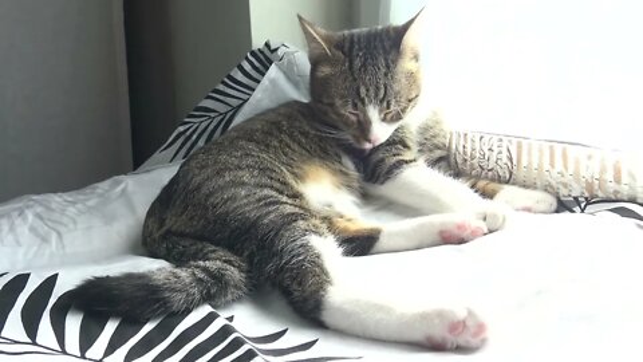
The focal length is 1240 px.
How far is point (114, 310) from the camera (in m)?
0.979
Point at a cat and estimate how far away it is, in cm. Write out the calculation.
Pixel: (316, 201)
Endpoints: (75, 302), (545, 193)
Span in pixels = sqrt((545 - 75)**2 + (302 - 193)**2) = 482 px
Actual span ~ 44.0 cm
Depth = focal length * actual span / span in pixels = 1240 * 44.0 / 482 = 113.2 cm
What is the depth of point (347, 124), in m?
1.246
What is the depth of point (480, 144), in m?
1.262
